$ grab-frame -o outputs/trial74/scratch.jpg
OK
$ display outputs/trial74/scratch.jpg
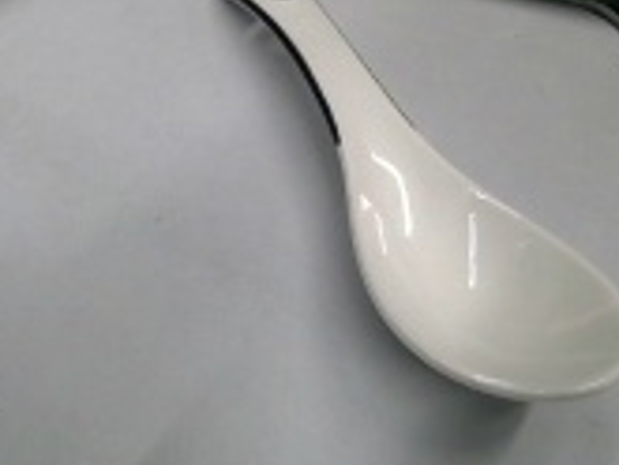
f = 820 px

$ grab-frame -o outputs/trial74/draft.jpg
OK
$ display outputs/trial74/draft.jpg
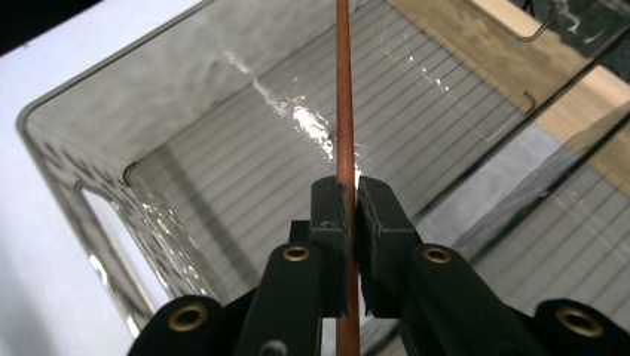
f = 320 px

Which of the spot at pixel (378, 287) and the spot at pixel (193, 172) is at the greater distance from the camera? Looks like the spot at pixel (193, 172).
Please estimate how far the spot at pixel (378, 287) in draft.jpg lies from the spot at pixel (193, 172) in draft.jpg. They're about 6.9 in apart.
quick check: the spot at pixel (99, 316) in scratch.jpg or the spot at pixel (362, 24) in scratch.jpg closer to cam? The spot at pixel (99, 316) in scratch.jpg, it seems.
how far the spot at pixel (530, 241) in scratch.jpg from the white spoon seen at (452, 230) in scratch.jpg The distance is about 0.6 in.
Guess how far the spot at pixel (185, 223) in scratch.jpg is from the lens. Approximately 6.4 in.
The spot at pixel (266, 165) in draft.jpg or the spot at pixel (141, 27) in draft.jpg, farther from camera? The spot at pixel (141, 27) in draft.jpg is farther.
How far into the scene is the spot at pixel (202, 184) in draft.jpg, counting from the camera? 8.4 in.
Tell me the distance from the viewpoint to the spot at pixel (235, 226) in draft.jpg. Around 8.0 in.
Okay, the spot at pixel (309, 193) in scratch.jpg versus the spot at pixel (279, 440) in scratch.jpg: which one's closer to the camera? The nearer one is the spot at pixel (279, 440) in scratch.jpg.
